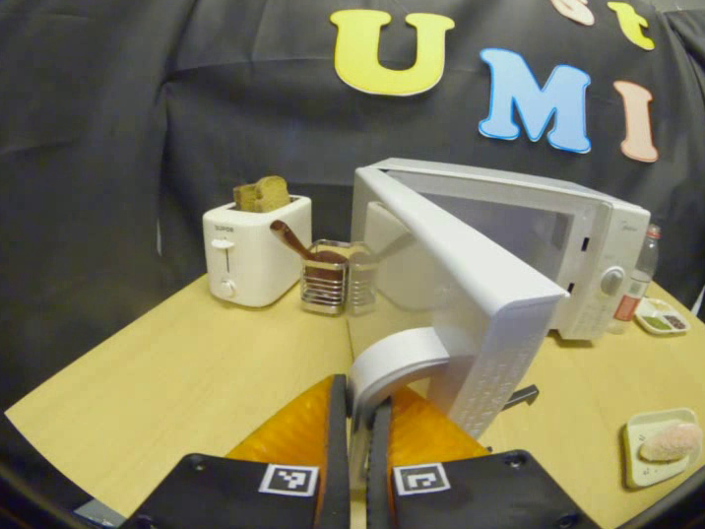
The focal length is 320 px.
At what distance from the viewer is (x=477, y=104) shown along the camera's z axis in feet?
2.348

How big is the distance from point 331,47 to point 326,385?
0.922 m

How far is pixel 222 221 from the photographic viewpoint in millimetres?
466

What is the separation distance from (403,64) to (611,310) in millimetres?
838

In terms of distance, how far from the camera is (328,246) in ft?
1.815

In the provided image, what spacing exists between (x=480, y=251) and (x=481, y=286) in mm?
31

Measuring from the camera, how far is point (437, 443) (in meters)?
0.087

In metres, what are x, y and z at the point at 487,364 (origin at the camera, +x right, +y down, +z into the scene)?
(0.047, 0.041, 0.098)

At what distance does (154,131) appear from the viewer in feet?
2.324

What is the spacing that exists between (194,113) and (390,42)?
617 mm

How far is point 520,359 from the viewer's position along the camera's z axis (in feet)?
0.331

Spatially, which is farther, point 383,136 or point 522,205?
point 383,136

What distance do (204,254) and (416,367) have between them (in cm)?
96.4

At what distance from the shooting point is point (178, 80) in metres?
0.698

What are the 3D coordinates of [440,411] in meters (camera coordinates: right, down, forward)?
(0.034, 0.066, 0.108)

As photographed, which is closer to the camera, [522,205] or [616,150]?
[522,205]

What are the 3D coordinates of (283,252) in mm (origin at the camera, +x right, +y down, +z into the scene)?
(-123, -23, 548)

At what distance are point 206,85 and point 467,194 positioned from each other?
823mm

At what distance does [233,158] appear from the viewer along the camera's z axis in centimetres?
79.8

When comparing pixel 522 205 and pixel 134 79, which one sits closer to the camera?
pixel 522 205

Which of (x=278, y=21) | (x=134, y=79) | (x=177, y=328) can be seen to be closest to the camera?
(x=177, y=328)

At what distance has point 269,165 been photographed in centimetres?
80.8

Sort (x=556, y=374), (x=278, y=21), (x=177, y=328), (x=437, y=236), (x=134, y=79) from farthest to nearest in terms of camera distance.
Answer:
(x=278, y=21) > (x=134, y=79) > (x=177, y=328) > (x=556, y=374) > (x=437, y=236)
